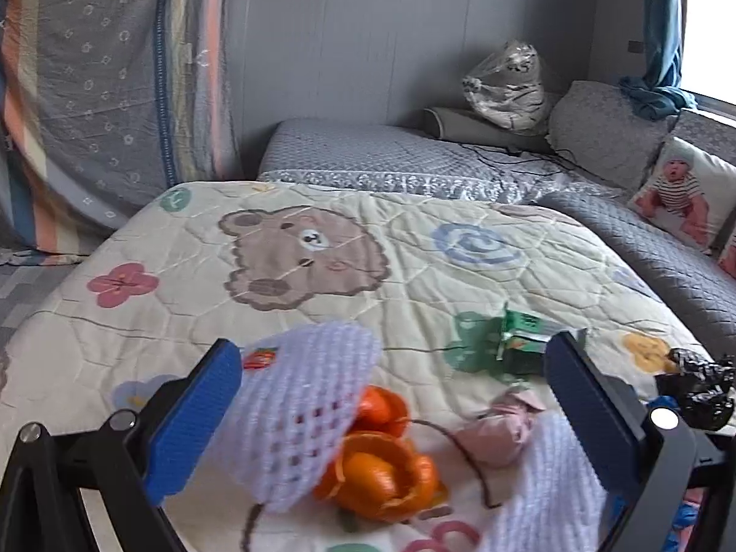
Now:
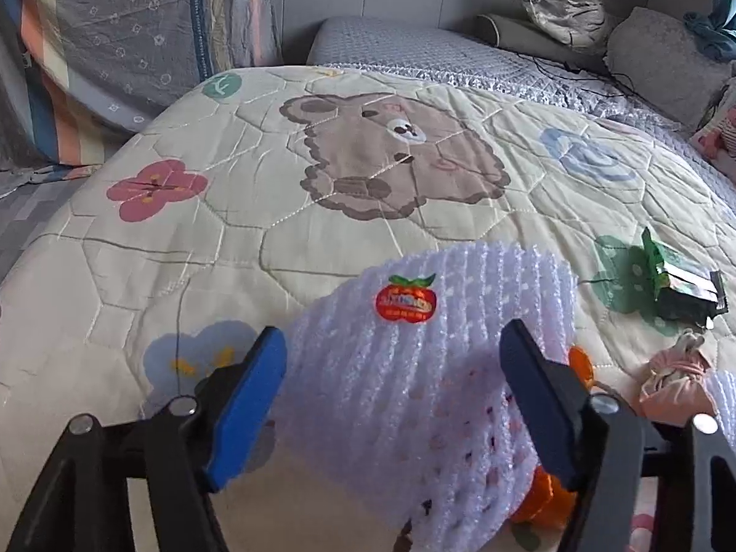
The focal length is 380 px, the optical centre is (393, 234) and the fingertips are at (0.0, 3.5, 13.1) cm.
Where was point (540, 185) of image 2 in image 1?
[418, 276]
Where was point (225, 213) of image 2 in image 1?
[170, 305]
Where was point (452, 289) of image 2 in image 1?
[289, 353]
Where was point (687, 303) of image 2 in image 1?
[538, 359]
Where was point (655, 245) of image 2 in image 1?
[511, 314]
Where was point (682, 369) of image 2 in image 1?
[499, 410]
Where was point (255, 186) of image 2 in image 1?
[192, 285]
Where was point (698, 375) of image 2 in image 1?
[514, 414]
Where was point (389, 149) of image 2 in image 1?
[296, 255]
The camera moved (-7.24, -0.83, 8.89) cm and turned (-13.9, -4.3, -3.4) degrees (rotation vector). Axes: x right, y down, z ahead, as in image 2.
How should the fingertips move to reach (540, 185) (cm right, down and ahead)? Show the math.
Same point in image 1: (418, 276)
Lens distortion: too large to triangulate
Estimated depth ≈ 31.6 cm
Right of the camera ≈ 13.0 cm
Down from the camera ≈ -4.3 cm
From the fingertips = (right, down, depth) - fingertips = (13.0, -4.3, 31.6) - (0.0, 3.5, 13.1) = (13.0, -7.8, 18.5) cm
Between the fingers? no
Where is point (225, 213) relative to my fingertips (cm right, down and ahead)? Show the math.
Same point in image 1: (170, 305)
Lens distortion: too large to triangulate
Estimated depth ≈ 23.6 cm
Right of the camera ≈ -11.2 cm
Down from the camera ≈ -1.4 cm
From the fingertips = (right, down, depth) - fingertips = (-11.2, -1.4, 23.6) - (0.0, 3.5, 13.1) = (-11.2, -4.9, 10.5) cm
Between the fingers? no
